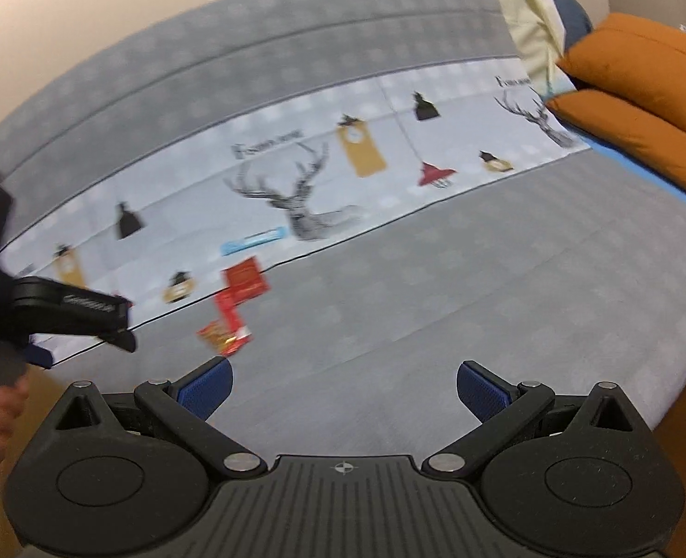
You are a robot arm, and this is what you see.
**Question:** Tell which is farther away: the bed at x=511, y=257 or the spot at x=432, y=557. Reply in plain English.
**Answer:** That's the bed at x=511, y=257.

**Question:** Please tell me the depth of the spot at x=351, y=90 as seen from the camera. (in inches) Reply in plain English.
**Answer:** Estimated at 23.8 inches.

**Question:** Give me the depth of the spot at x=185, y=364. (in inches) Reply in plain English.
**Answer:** That's 15.9 inches.

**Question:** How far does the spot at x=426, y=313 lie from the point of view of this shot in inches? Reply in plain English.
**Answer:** That's 15.5 inches.

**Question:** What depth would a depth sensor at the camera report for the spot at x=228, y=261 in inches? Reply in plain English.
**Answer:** Somewhere near 21.5 inches.

